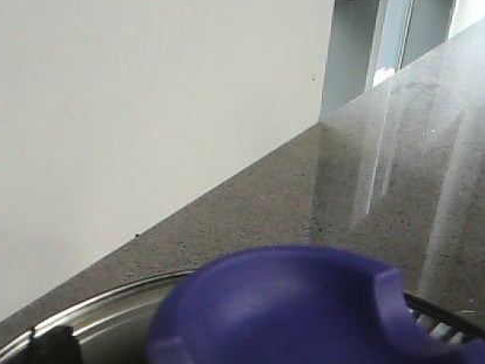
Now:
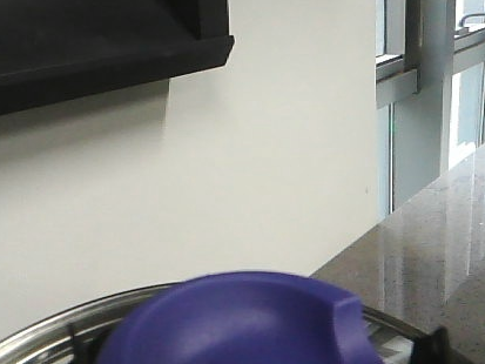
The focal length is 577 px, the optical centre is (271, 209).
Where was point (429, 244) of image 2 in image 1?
[378, 147]
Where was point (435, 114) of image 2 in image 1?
[366, 25]
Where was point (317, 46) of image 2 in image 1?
out of view
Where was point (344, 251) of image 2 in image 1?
[283, 146]
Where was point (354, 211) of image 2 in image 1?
[297, 100]
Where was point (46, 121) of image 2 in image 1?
out of view
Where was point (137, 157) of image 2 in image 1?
out of view
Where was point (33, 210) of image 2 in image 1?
out of view
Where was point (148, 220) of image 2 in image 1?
[39, 43]
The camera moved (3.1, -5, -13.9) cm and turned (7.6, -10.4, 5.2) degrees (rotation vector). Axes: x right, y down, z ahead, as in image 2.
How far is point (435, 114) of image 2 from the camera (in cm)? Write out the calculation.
In image 1: (366, 25)
Lens distortion: small
With the camera's turn undone = (366, 25) rotated by (-7.6, 10.4, -5.2) degrees = (459, 88)
Shift in y = 88 − 114 = -26 px
Pixels from centre = 88 − 209 = -121 px
Depth = (focal length × move down − pixels from centre × move ahead) ÷ shift = (577 × (-5) − (-121) × (-13.9)) ÷ (-26) = (-2885 − 1681.9) ÷ (-26) = -4566.9 ÷ (-26) = 175.6 cm
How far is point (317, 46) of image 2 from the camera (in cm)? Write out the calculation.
In image 1: out of view, so can't triangulate
Depth ≈ 67.2 cm
